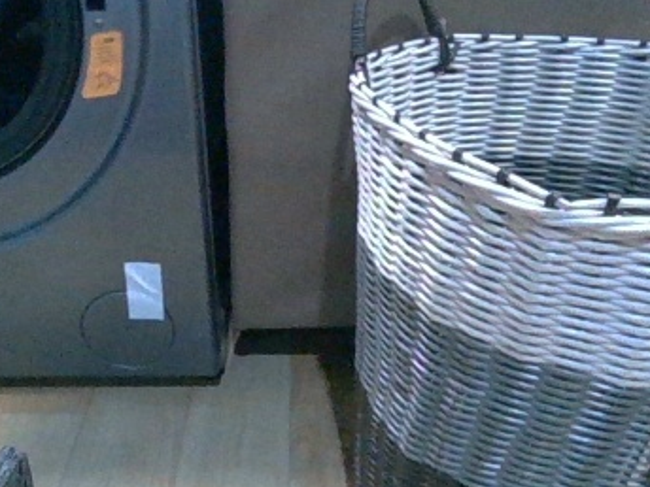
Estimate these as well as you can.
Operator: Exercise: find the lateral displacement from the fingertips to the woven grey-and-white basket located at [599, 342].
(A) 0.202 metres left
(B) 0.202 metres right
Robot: (B) 0.202 metres right
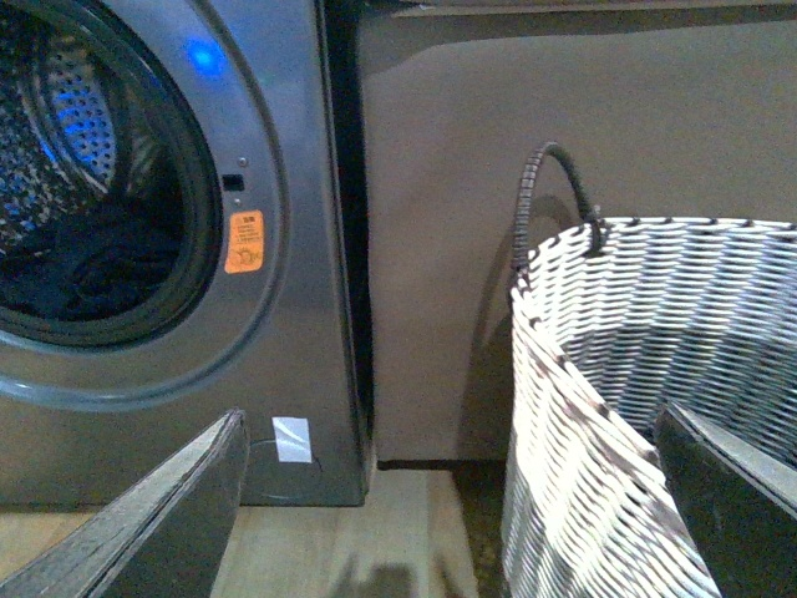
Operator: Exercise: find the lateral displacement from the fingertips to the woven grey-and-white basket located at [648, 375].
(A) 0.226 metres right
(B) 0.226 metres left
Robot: (A) 0.226 metres right
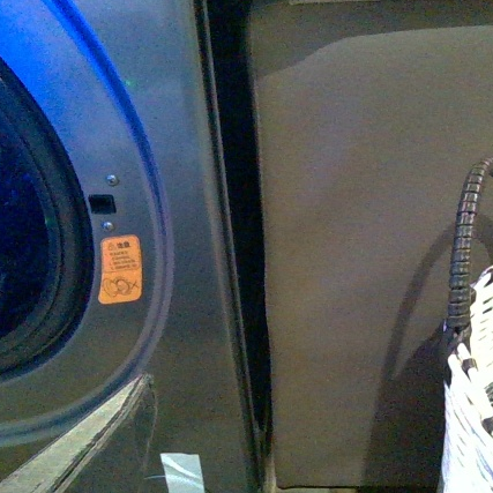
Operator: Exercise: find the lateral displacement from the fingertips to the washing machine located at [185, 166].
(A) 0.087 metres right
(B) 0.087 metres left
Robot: (B) 0.087 metres left
